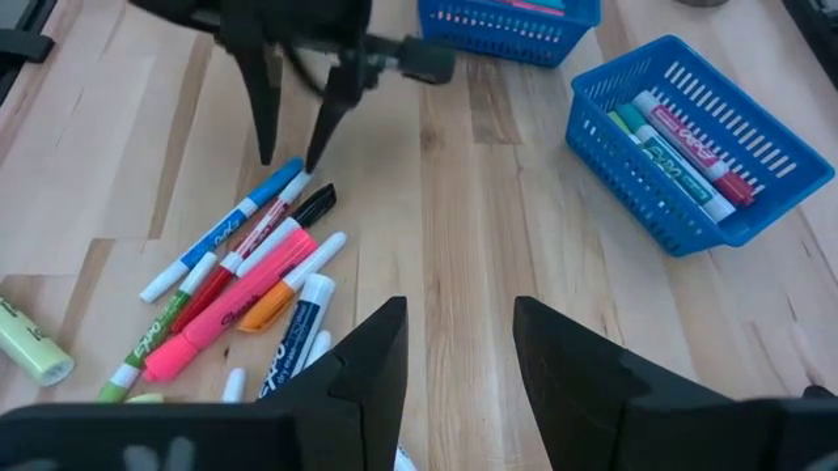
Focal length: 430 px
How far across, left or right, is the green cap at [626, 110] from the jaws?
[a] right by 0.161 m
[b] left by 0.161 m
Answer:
a
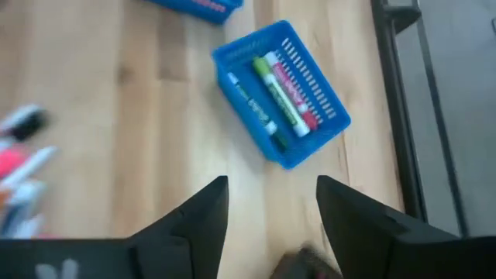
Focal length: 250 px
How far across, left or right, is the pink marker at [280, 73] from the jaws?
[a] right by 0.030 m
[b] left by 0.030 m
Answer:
a
